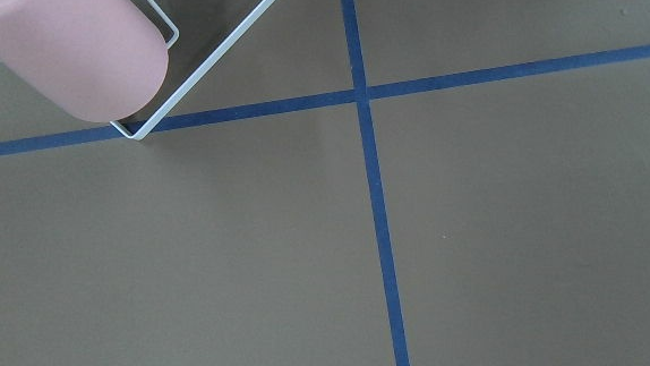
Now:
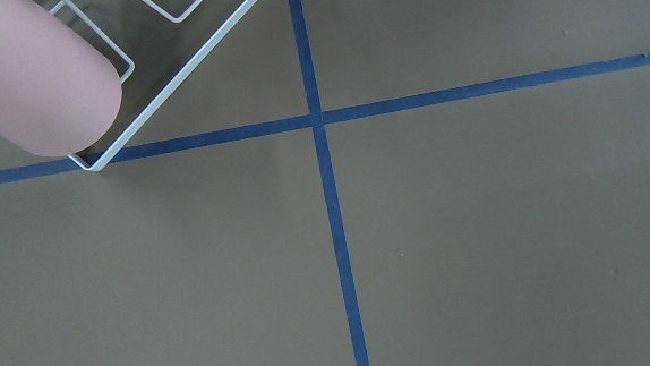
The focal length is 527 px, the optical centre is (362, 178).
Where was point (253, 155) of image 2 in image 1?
[295, 129]
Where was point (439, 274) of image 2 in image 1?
[482, 258]
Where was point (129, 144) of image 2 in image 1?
[172, 113]
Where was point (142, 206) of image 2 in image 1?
[182, 177]
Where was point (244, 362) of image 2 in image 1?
[280, 337]
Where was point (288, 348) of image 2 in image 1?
[324, 325]
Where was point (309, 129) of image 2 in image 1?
[354, 104]
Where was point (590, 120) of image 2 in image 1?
[646, 104]
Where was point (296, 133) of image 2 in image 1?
[340, 107]
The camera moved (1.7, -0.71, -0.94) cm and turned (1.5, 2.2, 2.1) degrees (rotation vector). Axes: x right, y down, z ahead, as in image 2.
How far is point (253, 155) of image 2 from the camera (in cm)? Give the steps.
Same point in image 1: (295, 129)
Lens distortion: small
With the camera's turn undone = (295, 129) rotated by (-1.5, -2.2, -2.1) degrees = (273, 146)
Parallax in x = 273 - 253 = 20 px
Pixels from centre = 273 - 362 = -89 px
Depth = (focal length · move right - pixels from centre · move ahead) / parallax = (527 · 1.7 - (-89) · (-0.94)) / 20 = (895.9 - 83.66) / 20 = 812.24 / 20 = 40.6 cm
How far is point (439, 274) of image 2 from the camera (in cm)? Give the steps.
Same point in image 1: (482, 258)
Lens distortion: small
With the camera's turn undone = (482, 258) rotated by (-1.5, -2.2, -2.1) degrees = (464, 267)
Parallax in x = 464 - 439 = 25 px
Pixels from centre = 464 - 362 = 102 px
Depth = (focal length · move right - pixels from centre · move ahead) / parallax = (527 · 1.7 - 102 · (-0.94)) / 25 = (895.9 - (-95.88)) / 25 = 991.78 / 25 = 39.7 cm
